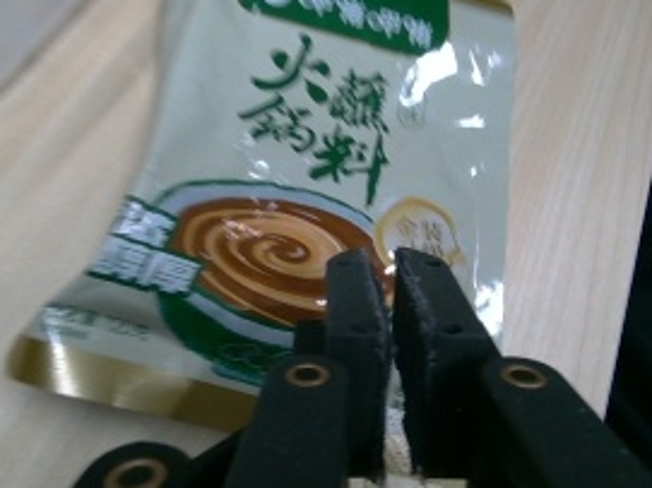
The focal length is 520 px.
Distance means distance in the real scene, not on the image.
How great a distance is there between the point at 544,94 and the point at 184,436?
167mm

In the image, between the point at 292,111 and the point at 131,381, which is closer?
the point at 131,381

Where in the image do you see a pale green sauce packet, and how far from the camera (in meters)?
(309, 188), 0.149 meters

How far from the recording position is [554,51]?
7.93 inches

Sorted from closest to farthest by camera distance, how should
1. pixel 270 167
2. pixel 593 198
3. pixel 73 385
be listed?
pixel 73 385, pixel 270 167, pixel 593 198

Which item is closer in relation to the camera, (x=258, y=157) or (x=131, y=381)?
(x=131, y=381)

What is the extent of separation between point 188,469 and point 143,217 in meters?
0.084

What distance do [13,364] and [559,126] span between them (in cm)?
18.5

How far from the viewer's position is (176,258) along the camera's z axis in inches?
4.98

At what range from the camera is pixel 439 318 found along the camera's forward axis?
0.254 feet

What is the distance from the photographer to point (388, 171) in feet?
0.525

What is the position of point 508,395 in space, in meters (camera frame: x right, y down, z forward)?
(0.023, 0.019, 0.064)

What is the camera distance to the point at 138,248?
0.409ft

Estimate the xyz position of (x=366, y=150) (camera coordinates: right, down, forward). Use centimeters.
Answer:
(1.3, -2.9, 16.3)

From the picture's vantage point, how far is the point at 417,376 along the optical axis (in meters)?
0.078

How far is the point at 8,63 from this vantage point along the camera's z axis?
0.163m

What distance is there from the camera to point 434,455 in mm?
75

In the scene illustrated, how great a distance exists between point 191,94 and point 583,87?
14.4cm
